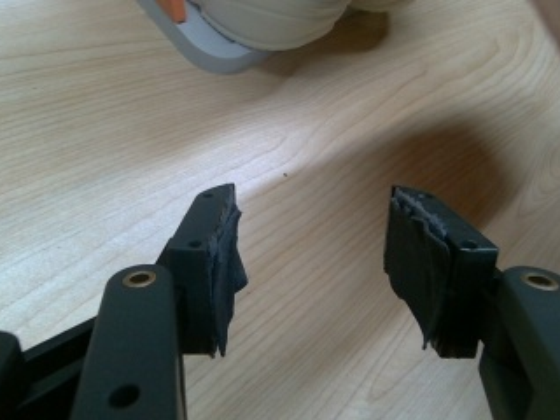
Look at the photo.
- I want to know how far the point at [541, 322] is from the camera. [centimetres] Return JSON.
- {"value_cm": 6.0}
- What's the range from the camera to the point at [480, 210]? [centimetres] Return JSON.
- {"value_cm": 26.0}
- Which one's nearer, the point at [86, 44] or the point at [0, 126]? Return JSON.
- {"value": "point at [0, 126]"}
- Along the viewing direction, how far away is the point at [359, 298]? [centimetres] Return JSON.
- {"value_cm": 19.2}
